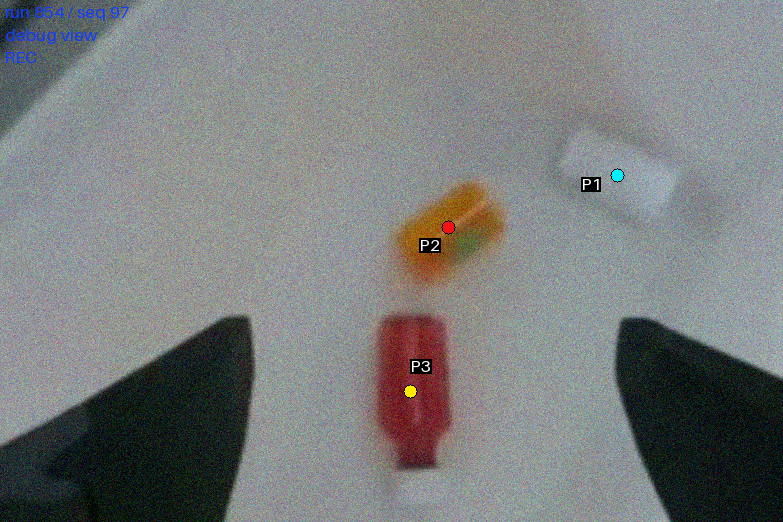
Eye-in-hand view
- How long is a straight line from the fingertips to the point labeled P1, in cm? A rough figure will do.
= 39
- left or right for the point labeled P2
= right
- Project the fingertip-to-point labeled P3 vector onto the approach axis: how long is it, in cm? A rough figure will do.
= 25
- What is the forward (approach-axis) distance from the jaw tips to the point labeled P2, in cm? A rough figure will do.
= 31
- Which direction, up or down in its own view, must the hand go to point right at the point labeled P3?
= down
